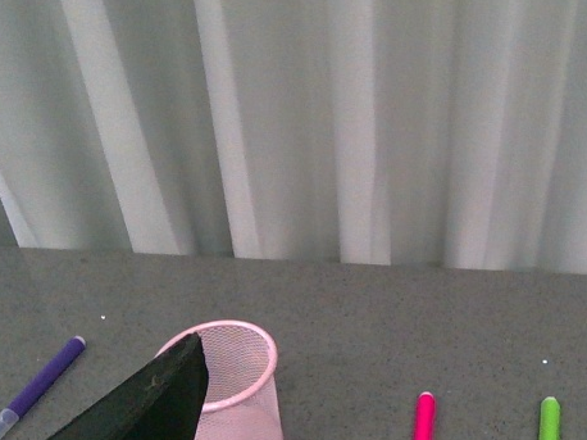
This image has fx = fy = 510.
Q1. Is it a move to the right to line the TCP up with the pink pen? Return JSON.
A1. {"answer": true}

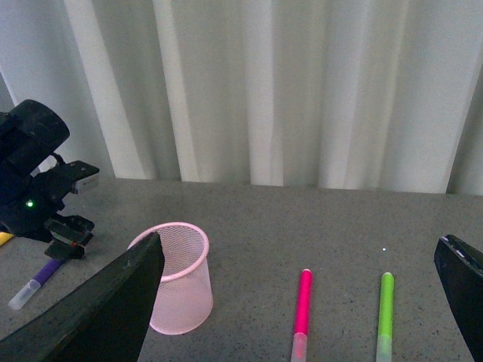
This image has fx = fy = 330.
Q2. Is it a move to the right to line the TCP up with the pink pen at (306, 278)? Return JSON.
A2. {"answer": true}

